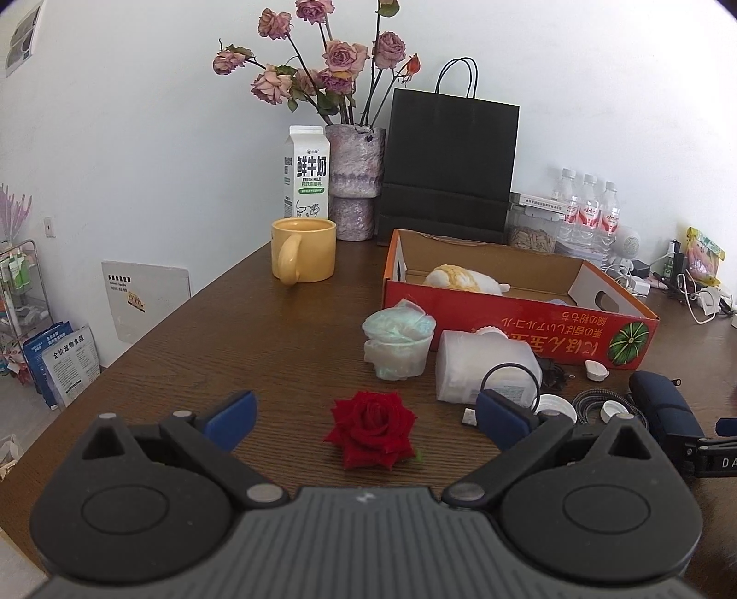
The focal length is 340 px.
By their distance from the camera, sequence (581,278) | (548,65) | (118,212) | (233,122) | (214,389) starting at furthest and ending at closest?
(118,212) > (233,122) > (548,65) > (581,278) > (214,389)

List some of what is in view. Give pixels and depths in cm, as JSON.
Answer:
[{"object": "dark wood-grain table", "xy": [258, 332], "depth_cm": 35.4}, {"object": "milk carton", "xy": [307, 173], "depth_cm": 59.9}, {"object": "crumpled pale cup", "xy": [399, 343], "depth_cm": 27.6}, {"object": "yellow mug", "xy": [304, 249], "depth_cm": 45.7}, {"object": "red rose", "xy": [371, 430], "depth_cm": 20.3}, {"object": "white plastic container", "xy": [484, 369], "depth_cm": 25.3}]

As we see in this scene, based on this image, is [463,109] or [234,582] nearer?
[234,582]

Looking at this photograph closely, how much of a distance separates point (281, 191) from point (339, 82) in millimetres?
344

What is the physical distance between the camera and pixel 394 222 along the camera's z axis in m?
0.68

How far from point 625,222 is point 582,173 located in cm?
18.1

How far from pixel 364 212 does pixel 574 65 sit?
0.64 metres

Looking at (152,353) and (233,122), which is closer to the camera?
(152,353)

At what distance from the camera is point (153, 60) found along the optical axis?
655 millimetres

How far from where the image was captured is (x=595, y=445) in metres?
0.07

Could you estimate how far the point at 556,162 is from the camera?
0.66 meters

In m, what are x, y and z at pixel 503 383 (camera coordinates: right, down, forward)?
(0.107, 0.059, 0.250)

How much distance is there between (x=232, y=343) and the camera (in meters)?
0.33

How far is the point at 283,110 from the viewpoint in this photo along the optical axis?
2.303 ft

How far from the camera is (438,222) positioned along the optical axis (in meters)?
0.66

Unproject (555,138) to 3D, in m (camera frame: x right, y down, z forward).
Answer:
(0.436, -0.390, 0.637)

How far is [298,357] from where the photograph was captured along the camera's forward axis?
0.32 meters

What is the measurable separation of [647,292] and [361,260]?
647 mm
